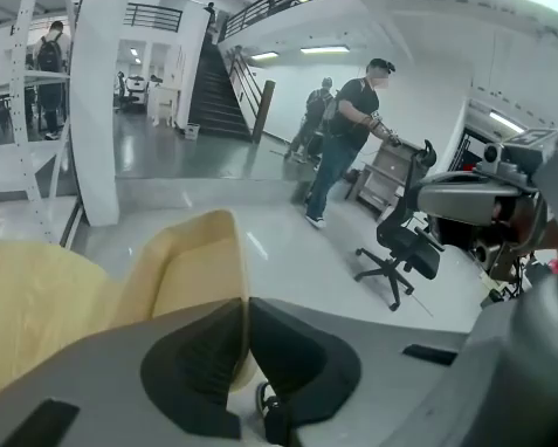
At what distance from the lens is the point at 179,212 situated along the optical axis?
137.3 cm

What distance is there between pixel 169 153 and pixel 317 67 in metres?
3.977

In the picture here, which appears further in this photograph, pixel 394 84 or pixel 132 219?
pixel 394 84

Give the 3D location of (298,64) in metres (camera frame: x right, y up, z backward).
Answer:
(0.666, 3.998, -3.508)

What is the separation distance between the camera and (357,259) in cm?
173.5

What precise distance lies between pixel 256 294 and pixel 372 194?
279.6 centimetres

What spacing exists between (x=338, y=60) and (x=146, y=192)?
4400mm

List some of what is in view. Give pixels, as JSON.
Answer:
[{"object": "container", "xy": [181, 269]}]

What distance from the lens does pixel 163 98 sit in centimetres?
237.4

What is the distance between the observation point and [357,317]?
114.7cm

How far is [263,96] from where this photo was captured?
114.86 inches

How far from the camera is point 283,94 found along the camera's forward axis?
4.128 meters

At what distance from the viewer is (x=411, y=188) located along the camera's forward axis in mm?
1173

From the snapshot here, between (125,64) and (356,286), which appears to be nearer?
(356,286)

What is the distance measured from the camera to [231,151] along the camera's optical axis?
2.308 metres

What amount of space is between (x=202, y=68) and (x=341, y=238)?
4901 mm

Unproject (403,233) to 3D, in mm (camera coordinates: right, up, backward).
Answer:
(1045, -99, -1374)

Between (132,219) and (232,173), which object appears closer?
(132,219)
